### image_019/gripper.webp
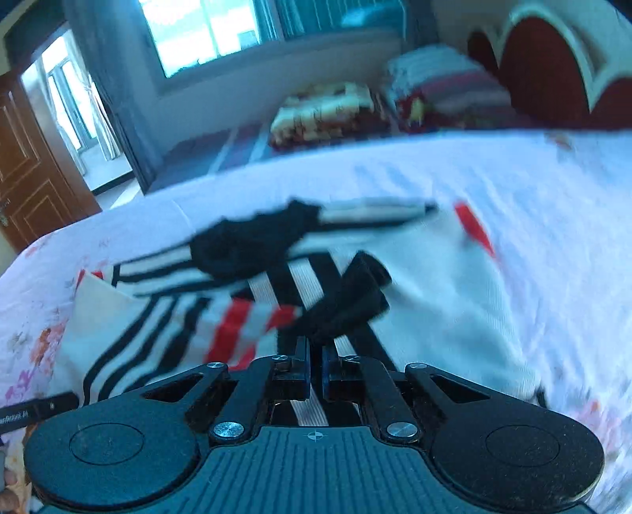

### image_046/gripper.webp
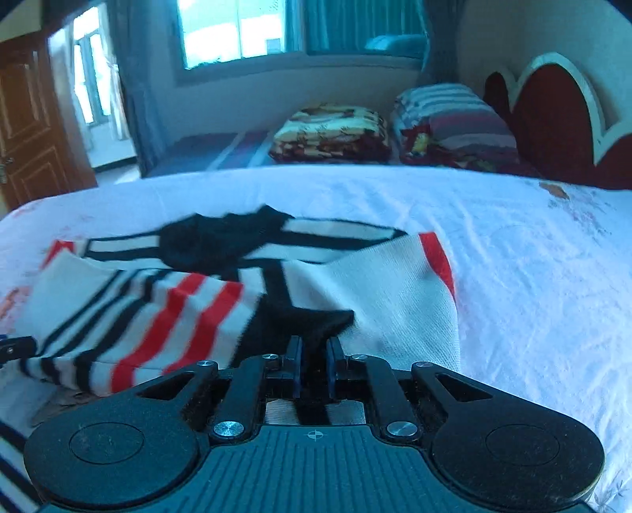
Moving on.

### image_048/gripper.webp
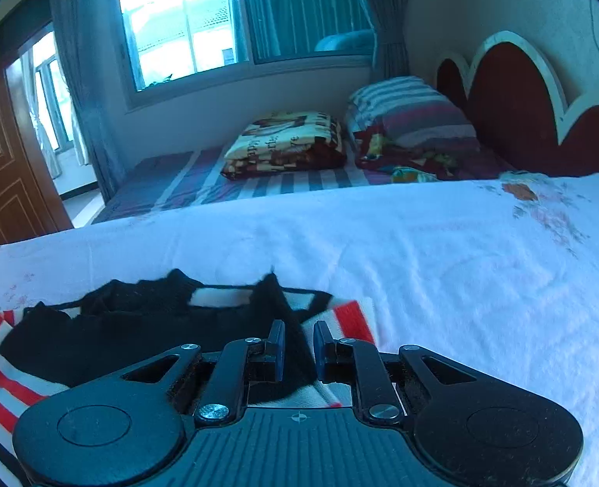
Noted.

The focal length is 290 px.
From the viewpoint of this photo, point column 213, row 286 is 26 cm away.
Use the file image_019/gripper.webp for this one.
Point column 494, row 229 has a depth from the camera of 26 cm.
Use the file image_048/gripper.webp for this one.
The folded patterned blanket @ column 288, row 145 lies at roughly 109 cm from the camera.
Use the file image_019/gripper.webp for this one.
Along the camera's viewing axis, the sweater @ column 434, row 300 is 21 cm out.
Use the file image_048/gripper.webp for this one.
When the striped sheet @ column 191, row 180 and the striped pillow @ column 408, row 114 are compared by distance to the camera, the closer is the striped pillow.
